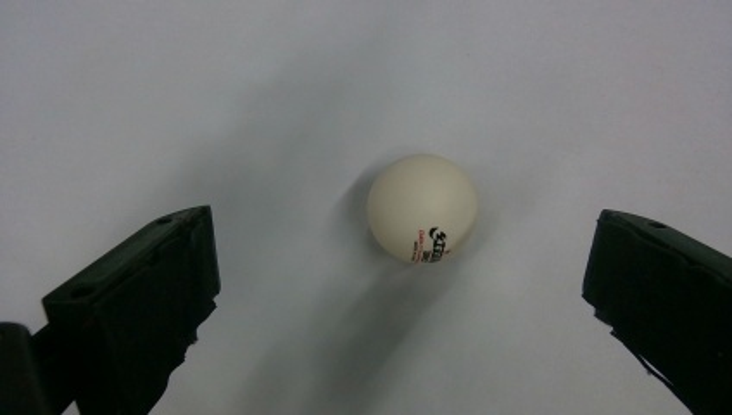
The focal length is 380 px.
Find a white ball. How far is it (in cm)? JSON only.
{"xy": [423, 194], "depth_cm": 12.2}
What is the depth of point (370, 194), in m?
0.136
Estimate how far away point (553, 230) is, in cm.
15.7
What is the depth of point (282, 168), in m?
0.162
